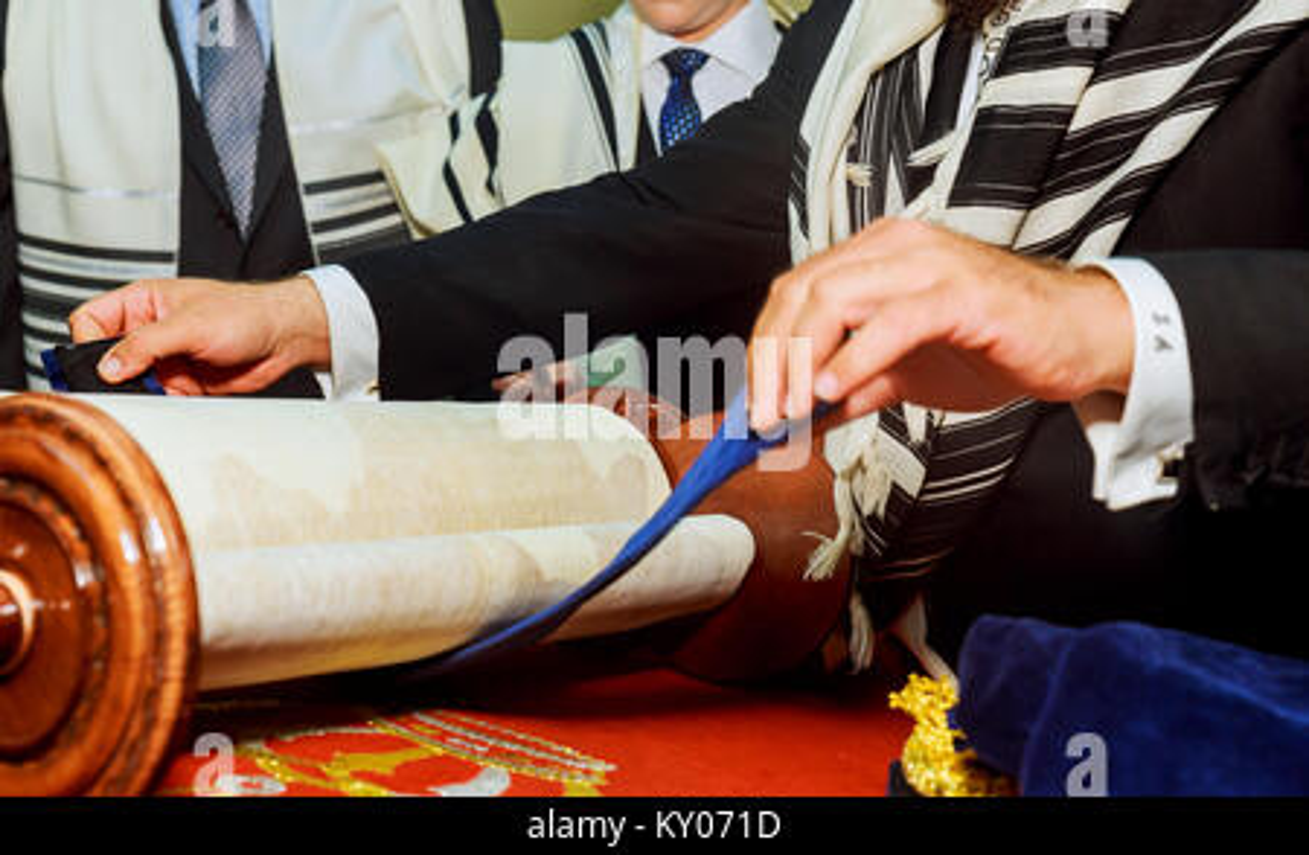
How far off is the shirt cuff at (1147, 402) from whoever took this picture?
The range from the camera to the shirt cuff at (1147, 402) is 0.826 m.
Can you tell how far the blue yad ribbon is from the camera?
From the viewpoint of this photo, the blue yad ribbon is 0.910 m away.
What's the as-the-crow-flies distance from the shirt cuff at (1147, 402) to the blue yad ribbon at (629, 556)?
Between the shirt cuff at (1147, 402) and the blue yad ribbon at (629, 556), the distance is 0.234 m.
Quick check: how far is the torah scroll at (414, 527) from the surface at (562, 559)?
A straight line from the torah scroll at (414, 527) to the surface at (562, 559) would be 0.076 m long.
